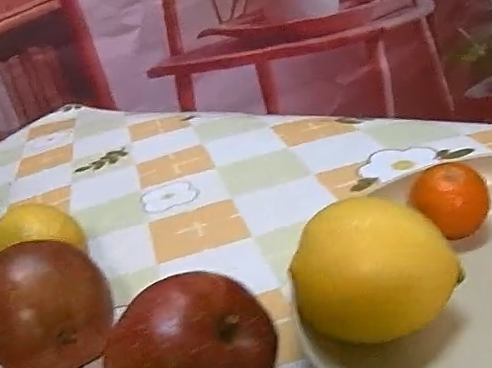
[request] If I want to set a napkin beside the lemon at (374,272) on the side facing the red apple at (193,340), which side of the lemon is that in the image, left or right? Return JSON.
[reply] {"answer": "left"}
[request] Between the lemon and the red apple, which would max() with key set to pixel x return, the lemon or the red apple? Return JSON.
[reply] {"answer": "the lemon"}
